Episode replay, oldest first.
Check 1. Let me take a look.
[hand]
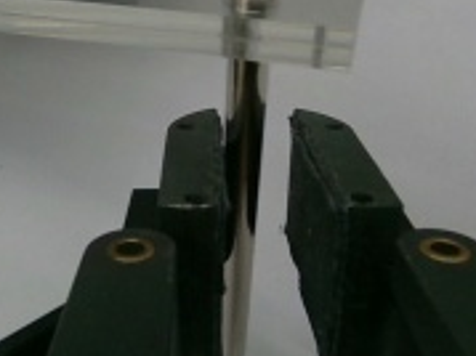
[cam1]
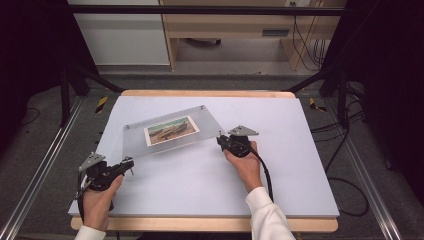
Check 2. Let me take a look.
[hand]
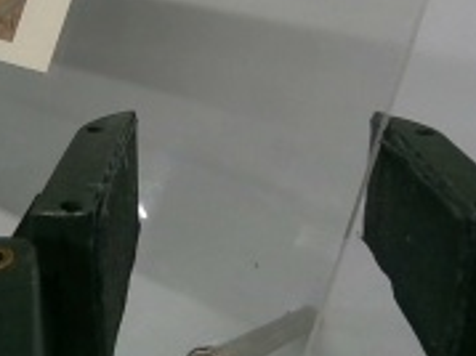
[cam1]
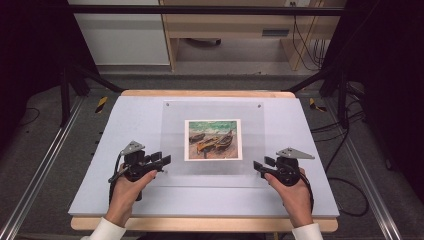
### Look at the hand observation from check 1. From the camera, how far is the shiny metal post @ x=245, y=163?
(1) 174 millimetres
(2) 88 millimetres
2

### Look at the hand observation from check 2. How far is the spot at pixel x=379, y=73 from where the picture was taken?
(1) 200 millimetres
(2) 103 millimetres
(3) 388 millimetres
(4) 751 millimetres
1

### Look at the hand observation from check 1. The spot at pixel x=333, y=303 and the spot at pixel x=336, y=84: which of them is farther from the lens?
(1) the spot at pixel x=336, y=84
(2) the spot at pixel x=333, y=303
1

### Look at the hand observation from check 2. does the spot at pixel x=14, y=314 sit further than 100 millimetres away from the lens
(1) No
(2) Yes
1

